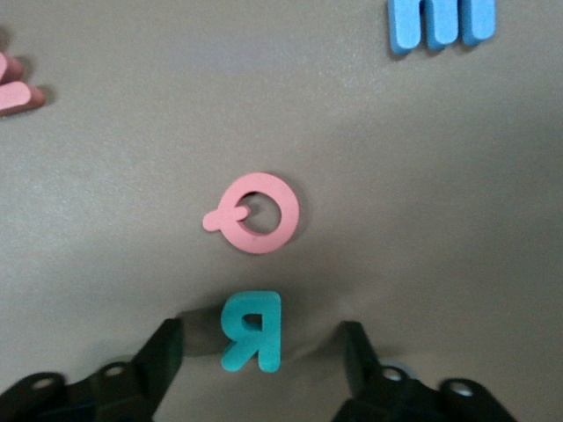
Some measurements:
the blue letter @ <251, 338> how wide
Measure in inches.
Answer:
1 inch
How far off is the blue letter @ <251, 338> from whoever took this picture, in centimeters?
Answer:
14 centimeters
